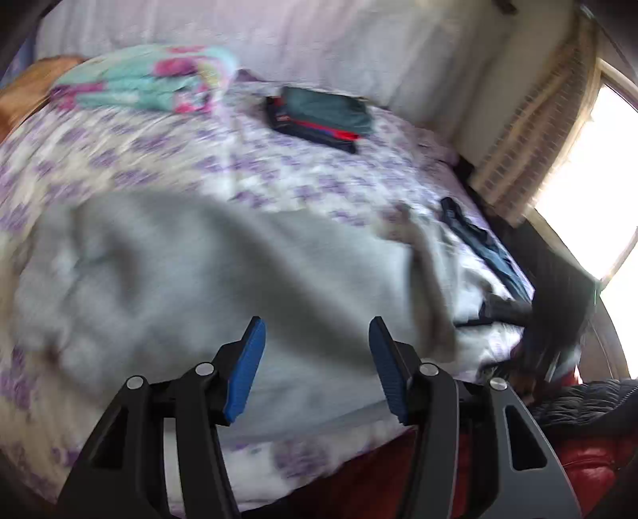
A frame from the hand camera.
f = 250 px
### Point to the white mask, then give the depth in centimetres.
The camera can't see the white mask from here.

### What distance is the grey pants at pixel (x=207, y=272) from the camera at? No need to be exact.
Looks like 15 centimeters.

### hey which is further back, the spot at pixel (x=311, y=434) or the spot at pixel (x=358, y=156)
The spot at pixel (x=358, y=156) is the more distant one.

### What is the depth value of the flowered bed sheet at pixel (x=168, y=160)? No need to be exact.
That's 25 centimeters.

